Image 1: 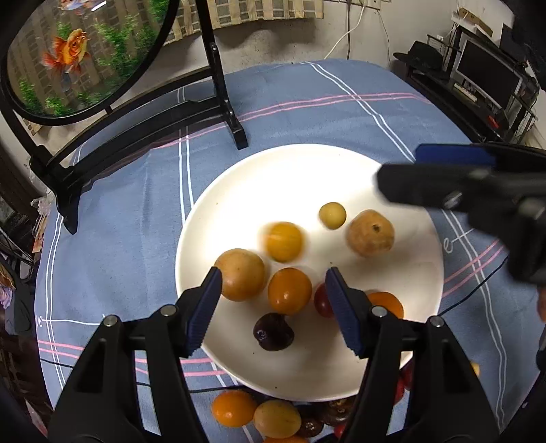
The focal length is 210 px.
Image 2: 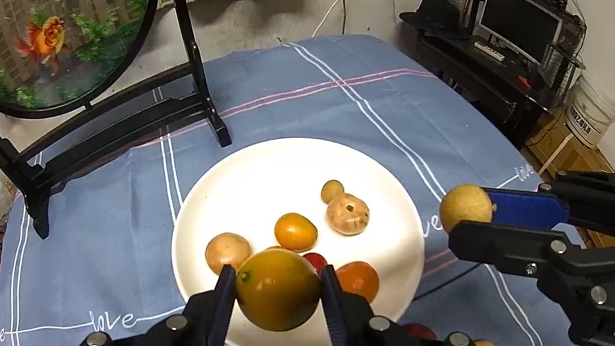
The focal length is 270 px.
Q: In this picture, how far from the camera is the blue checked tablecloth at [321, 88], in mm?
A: 428 millimeters
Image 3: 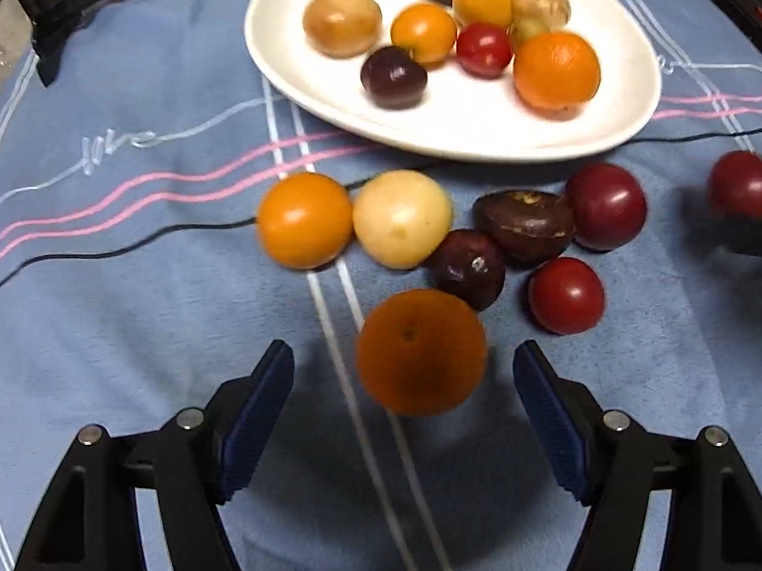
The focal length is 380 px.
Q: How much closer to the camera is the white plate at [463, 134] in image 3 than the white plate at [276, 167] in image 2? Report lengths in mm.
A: 160 millimeters
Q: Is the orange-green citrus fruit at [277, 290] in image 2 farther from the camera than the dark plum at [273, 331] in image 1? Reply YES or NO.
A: NO
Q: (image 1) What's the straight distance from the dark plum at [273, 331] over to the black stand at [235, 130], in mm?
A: 253 millimeters
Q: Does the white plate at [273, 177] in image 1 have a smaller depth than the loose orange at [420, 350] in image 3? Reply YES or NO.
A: NO
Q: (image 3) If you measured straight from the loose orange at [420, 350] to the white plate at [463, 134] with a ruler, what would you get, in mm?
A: 108 millimeters
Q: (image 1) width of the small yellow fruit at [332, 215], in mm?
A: 26 millimeters
